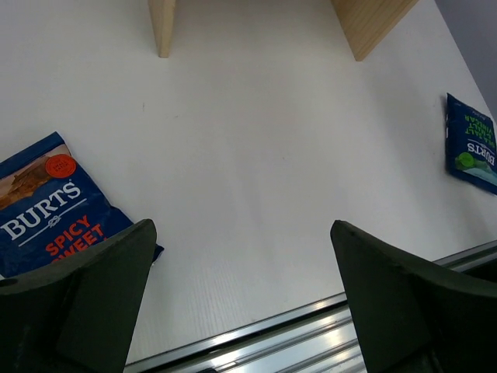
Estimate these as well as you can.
Question: Would moving the gripper 0.08 m in its pointing direction leave it still before the bag at (56,213)? Return a boolean.
Answer: true

Question: side-to-side offset of the bag at (56,213) from fingertips
[meters] Digits only. Use signs: + is left.
Answer: 0.207

